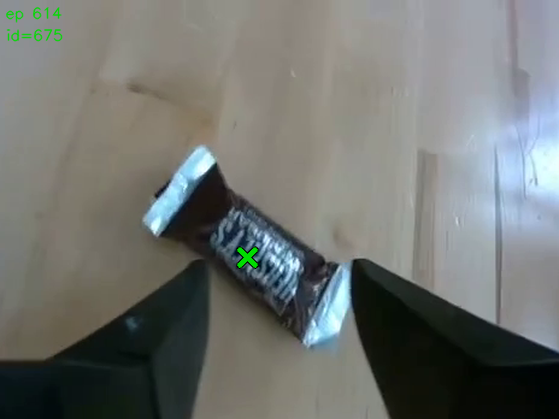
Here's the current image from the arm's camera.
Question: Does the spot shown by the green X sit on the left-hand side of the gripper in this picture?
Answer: Yep

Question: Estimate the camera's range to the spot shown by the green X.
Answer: 12.6cm

